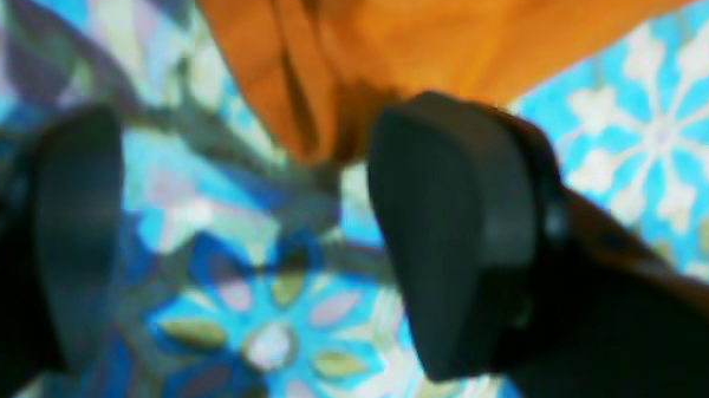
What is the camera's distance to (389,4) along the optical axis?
0.461ft

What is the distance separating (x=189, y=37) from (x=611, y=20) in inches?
3.91

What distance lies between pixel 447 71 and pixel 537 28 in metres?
0.023

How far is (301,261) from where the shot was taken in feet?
0.563

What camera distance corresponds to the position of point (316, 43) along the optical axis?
0.477 ft

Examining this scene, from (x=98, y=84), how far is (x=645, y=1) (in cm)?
12.9

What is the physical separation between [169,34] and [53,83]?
0.093 feet

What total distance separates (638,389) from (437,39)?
0.096 meters

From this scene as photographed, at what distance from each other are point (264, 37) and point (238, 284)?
0.214 ft

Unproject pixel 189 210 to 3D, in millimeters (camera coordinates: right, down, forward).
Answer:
(-42, 3, 158)

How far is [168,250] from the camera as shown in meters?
0.160

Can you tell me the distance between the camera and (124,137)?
0.479 ft

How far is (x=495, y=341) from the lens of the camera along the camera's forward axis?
0.091 metres

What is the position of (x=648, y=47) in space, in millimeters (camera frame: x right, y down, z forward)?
(75, -40, 176)

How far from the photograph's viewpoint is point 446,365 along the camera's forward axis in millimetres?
94

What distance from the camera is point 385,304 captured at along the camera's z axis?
0.184m

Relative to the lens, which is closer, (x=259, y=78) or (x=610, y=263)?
(x=610, y=263)

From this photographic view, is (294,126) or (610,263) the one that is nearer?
(610,263)

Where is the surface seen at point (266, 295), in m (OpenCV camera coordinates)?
(-0.024, 0.026, 0.173)

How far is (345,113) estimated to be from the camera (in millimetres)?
155

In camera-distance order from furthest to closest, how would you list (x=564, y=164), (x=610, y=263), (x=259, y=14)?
(x=564, y=164), (x=259, y=14), (x=610, y=263)

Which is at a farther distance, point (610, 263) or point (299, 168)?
point (299, 168)

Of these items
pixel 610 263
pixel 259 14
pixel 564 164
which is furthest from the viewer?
pixel 564 164
